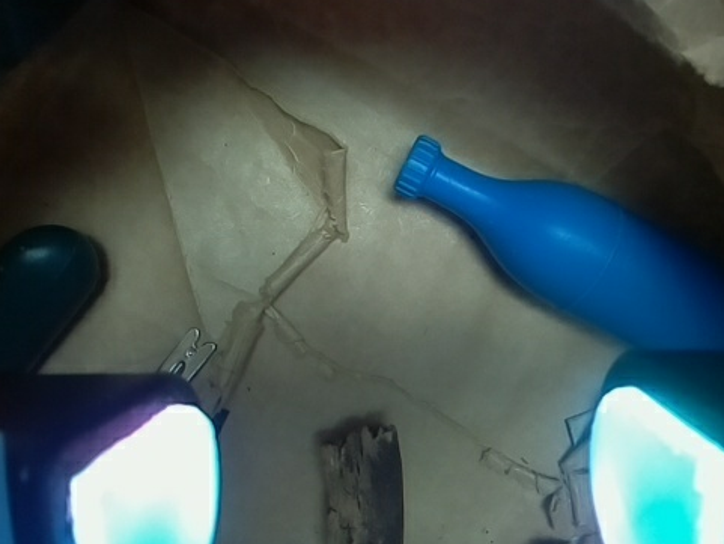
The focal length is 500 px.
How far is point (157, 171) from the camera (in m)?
0.14
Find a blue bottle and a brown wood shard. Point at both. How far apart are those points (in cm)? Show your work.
Blue bottle: at (583, 253), depth ≈ 12.5 cm
Brown wood shard: at (365, 498), depth ≈ 13.7 cm
Difference in the image plane ≈ 8.9 cm
Depth difference = 13.7 - 12.5 = 1.2 cm
Distance = sqrt(difference in the image plane^2 + depth difference^2) = sqrt(8.9^2 + 1.2^2) = 9.0 cm
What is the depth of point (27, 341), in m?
0.13
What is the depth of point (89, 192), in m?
0.14
